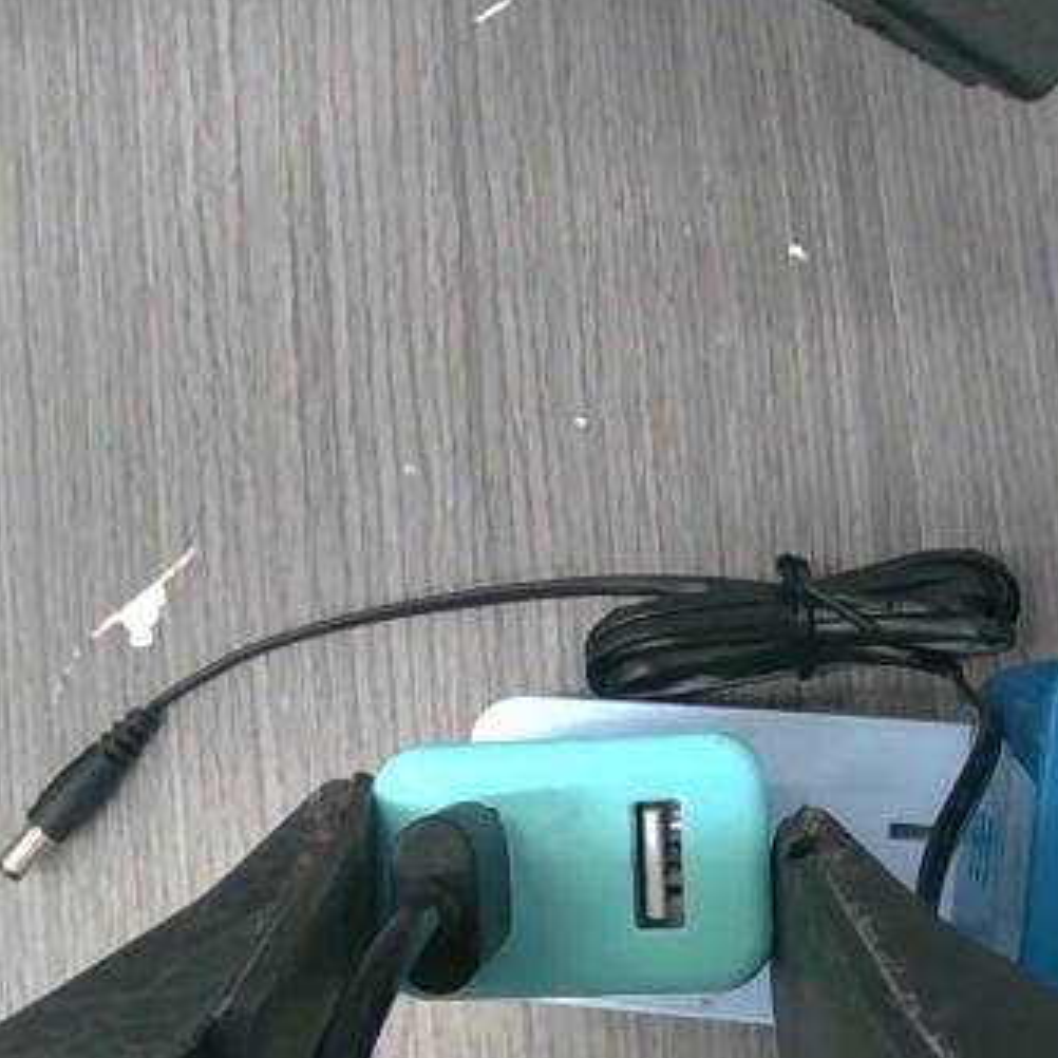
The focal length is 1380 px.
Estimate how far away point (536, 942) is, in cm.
13.2
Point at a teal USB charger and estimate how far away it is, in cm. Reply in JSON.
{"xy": [631, 812], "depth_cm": 13.3}
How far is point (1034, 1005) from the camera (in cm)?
9.0
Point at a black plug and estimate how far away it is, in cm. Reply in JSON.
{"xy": [454, 875], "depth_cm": 12.2}
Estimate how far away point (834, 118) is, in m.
0.23
